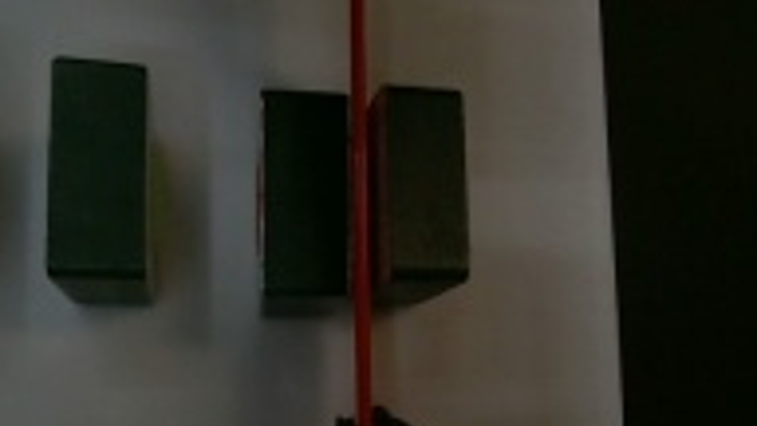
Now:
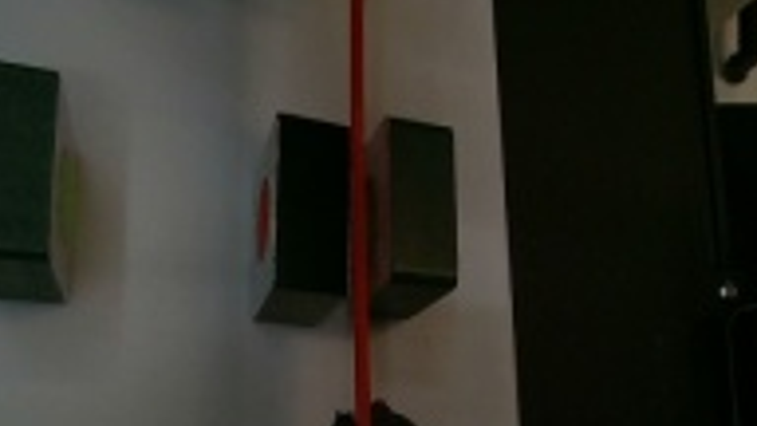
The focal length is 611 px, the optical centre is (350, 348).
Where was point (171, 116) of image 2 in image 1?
[253, 94]
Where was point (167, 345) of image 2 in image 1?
[259, 344]
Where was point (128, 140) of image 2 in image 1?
[209, 123]
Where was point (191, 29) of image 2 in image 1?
out of view
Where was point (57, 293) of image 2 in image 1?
[146, 299]
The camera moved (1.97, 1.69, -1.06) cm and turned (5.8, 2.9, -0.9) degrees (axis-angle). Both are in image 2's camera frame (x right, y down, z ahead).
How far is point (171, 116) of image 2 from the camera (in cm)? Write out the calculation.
Same point in image 1: (253, 94)
Lens distortion: small, but non-square pixels can throw off triangulation
Depth by eye ~ 19.2 cm
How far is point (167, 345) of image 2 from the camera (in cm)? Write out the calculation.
Same point in image 1: (259, 344)
Lens distortion: small
Corrected for the turn = (259, 344) rotated by (-5.8, -2.9, 0.9) degrees = (226, 405)
Disparity in y = 405 - 345 = 60 px
Pixels from centre = 405 - 348 = 57 px
Depth = (focal length * move down - pixels from centre * move ahead) / disparity = (611 * 1.69 - 57 * (-1.06)) / 60 = (1032.59 - (-60.42)) / 60 = 1093.01 / 60 = 18.2 cm
